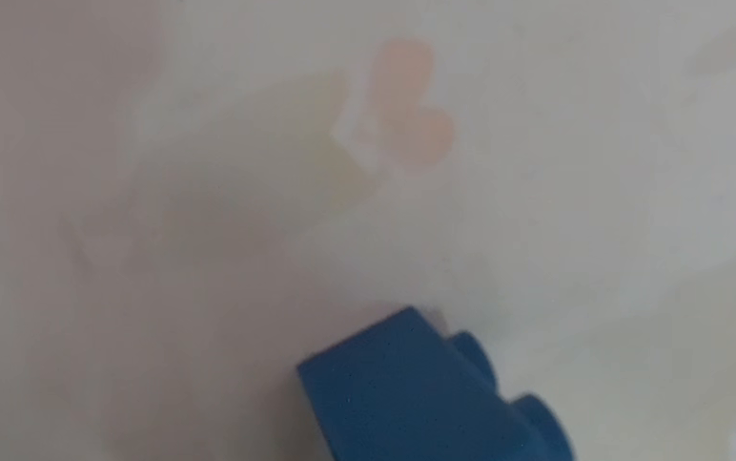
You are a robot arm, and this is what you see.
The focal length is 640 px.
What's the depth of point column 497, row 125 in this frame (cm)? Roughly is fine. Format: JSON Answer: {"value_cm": 9}
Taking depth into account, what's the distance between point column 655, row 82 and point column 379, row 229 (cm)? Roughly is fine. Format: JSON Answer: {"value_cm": 5}
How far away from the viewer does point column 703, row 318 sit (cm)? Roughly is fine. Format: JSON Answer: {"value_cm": 12}
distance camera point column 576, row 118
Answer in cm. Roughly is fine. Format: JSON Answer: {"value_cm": 10}
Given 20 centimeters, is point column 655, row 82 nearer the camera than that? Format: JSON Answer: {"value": true}
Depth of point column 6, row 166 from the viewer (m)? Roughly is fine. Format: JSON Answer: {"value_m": 0.07}
